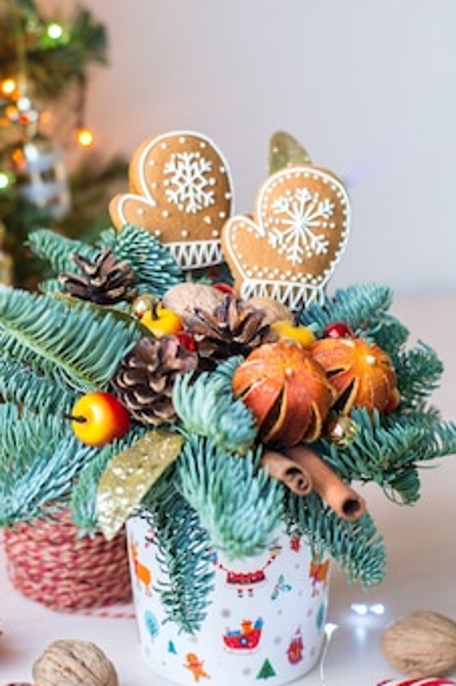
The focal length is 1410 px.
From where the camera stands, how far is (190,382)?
678mm

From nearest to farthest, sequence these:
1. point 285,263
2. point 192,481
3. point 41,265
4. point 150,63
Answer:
point 192,481 < point 285,263 < point 41,265 < point 150,63

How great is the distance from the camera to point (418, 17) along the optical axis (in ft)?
4.75

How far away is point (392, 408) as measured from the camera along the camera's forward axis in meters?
0.72

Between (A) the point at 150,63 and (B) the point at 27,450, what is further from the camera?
(A) the point at 150,63

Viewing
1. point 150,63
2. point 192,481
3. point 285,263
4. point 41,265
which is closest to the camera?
point 192,481

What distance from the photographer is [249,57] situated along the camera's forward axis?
1449mm

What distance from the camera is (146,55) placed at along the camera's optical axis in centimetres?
144

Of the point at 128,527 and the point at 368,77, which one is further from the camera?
the point at 368,77

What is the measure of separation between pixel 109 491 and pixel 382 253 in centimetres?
92

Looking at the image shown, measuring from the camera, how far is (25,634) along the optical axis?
2.72ft

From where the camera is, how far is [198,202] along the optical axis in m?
0.80

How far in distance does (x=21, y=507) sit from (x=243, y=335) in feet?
0.45

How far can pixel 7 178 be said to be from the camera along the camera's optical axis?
1.11 m

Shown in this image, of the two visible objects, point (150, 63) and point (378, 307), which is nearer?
point (378, 307)

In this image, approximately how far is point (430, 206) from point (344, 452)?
861 millimetres

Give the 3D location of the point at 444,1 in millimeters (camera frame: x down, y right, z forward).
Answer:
(-348, 220, 1445)

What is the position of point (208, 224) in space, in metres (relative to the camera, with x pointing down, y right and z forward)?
(-0.07, -0.01, 0.80)

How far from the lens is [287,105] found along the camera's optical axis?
146 centimetres

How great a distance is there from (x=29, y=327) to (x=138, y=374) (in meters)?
0.06

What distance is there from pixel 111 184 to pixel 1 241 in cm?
34

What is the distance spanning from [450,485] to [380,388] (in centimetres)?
35

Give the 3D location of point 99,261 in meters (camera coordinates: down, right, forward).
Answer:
(-0.04, -0.07, 0.72)
